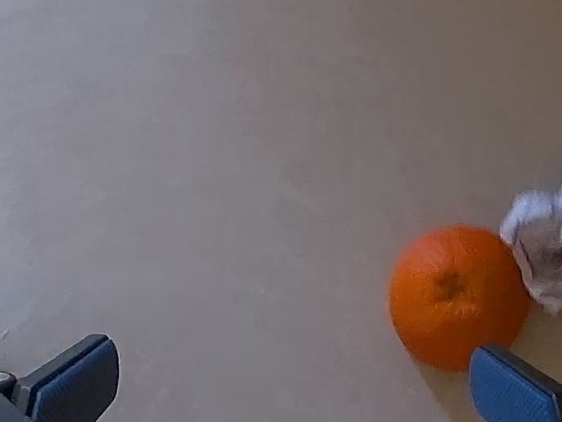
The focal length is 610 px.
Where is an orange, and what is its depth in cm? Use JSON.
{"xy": [456, 297], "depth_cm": 29.3}
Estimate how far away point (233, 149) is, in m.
0.35
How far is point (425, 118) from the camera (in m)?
0.33
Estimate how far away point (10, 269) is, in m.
0.37
